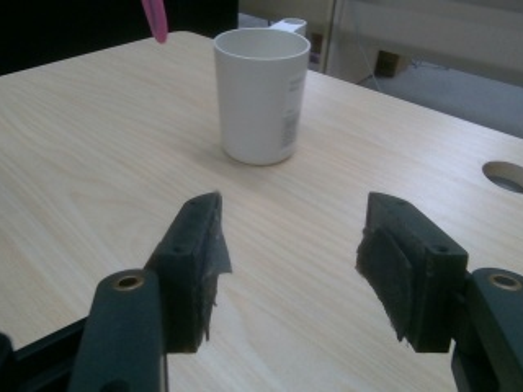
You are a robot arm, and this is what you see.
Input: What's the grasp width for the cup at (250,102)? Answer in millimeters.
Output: 68 mm
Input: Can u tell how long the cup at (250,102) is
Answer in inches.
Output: 4.5 in
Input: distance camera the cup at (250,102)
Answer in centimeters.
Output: 27.1 cm
